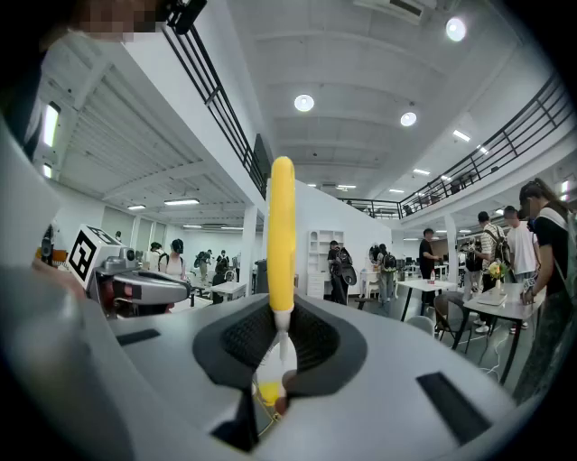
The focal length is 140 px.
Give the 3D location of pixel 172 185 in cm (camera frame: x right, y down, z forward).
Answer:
(-281.6, -108.2, 260.8)

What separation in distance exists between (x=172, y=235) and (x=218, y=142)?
592.6 centimetres

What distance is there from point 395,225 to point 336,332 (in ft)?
20.66

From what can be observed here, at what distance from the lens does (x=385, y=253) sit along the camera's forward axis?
313.5 centimetres

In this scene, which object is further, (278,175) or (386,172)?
(386,172)

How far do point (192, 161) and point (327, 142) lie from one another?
495.1cm

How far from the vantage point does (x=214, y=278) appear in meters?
2.53

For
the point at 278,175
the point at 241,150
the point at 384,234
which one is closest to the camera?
the point at 278,175

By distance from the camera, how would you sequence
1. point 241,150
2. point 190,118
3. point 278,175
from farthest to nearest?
point 241,150 > point 190,118 > point 278,175

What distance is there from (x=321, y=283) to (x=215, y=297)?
92.05 inches

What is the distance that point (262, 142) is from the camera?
428.3 cm

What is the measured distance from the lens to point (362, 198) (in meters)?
7.31

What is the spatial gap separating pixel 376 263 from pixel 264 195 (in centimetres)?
399.1

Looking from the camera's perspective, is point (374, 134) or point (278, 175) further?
point (374, 134)

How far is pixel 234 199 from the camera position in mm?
3621

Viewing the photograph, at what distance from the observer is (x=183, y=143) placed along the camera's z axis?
59.96 inches

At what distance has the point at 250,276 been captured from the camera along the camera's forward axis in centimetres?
308.1

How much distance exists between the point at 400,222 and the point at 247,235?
18.794 ft

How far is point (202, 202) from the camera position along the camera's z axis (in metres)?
3.75

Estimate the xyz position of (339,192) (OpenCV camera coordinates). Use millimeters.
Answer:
(2877, -2149, 7348)

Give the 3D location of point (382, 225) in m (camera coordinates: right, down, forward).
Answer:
(2.866, -0.128, 3.703)

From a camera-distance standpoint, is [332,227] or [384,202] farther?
[384,202]

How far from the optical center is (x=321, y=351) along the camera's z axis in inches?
2.34
